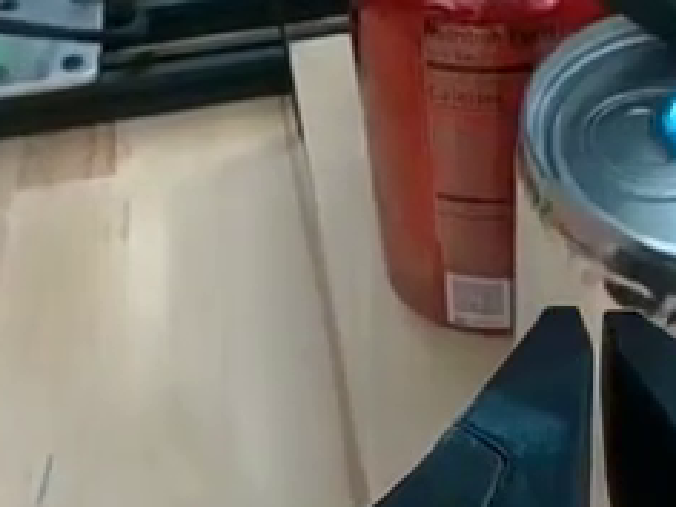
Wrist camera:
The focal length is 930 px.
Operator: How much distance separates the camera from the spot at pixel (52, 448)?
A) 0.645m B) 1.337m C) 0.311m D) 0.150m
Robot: C)
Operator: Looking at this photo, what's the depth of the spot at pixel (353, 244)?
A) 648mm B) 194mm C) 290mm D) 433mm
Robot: C)
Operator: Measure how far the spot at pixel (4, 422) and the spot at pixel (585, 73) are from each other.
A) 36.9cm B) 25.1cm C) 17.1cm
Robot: B)
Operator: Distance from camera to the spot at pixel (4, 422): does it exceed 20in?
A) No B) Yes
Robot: A)
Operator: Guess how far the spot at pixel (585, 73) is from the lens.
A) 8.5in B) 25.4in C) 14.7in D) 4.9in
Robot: D)
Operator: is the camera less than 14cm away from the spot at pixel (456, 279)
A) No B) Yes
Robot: A)
